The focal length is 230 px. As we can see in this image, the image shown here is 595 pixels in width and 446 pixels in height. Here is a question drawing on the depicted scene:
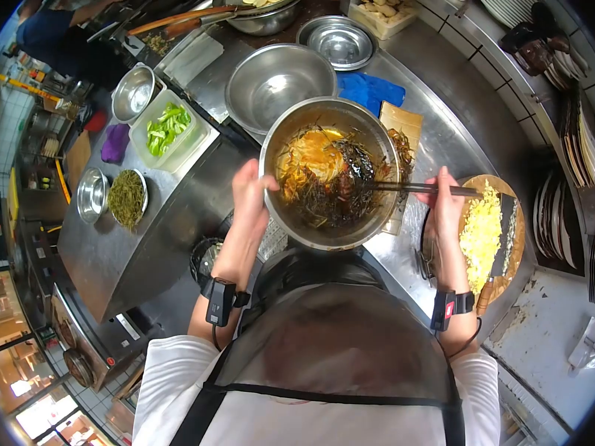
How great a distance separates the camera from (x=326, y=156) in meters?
0.451

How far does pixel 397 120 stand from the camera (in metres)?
0.520

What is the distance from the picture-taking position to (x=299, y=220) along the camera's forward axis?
431mm

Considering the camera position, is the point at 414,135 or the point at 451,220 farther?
the point at 414,135

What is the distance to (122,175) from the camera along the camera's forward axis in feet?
1.763

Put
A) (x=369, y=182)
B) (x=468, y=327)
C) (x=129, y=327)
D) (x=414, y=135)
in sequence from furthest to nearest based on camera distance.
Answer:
1. (x=129, y=327)
2. (x=414, y=135)
3. (x=369, y=182)
4. (x=468, y=327)

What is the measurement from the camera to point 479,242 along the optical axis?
42.6 centimetres

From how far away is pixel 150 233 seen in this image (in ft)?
2.109

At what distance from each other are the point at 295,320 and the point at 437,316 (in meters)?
0.232

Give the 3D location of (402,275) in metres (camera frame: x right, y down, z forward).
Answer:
(0.291, 0.146, 0.575)

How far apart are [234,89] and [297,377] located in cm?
60.9

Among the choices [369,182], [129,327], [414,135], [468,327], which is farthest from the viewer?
[129,327]

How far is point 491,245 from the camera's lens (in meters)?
0.418

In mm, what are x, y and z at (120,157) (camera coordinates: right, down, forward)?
(-624, -229, 603)

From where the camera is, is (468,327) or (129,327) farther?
(129,327)

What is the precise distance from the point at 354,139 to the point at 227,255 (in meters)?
0.338

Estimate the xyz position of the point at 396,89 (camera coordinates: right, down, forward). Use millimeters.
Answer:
(285, -382, 528)

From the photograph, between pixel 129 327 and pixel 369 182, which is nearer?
pixel 369 182

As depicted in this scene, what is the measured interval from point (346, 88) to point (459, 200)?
43.2 centimetres

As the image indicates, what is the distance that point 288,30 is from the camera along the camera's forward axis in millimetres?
534

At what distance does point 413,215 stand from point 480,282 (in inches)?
10.68

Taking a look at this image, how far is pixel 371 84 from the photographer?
20.94 inches

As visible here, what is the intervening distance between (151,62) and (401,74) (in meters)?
0.876
